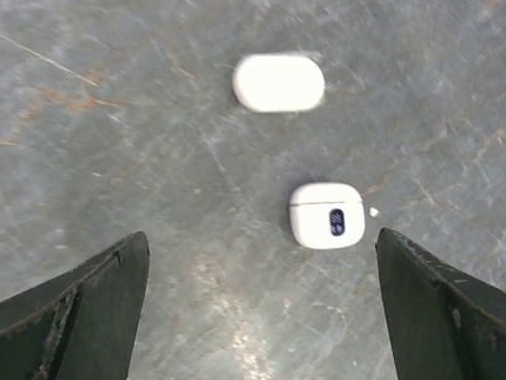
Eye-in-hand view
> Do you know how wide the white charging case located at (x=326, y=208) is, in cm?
Approx. 5.2 cm.
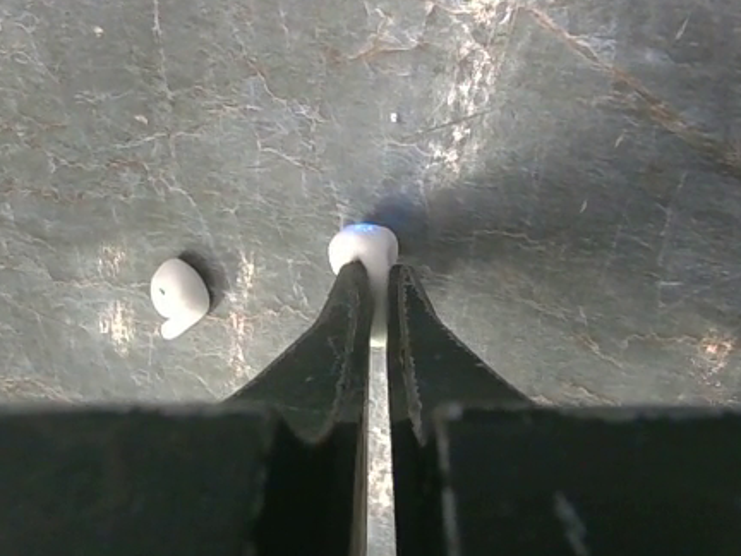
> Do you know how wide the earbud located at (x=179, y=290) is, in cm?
Approx. 1.5 cm.
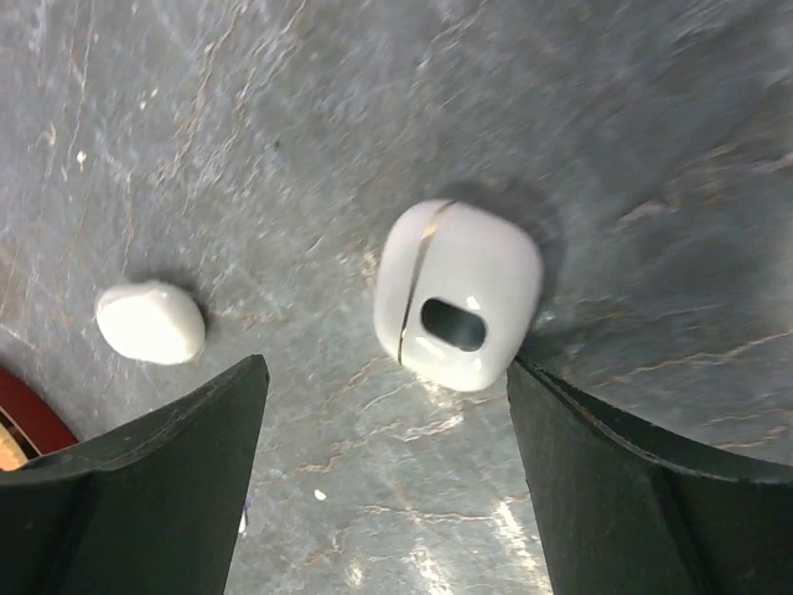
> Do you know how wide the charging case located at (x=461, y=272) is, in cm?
Approx. 4.4 cm.
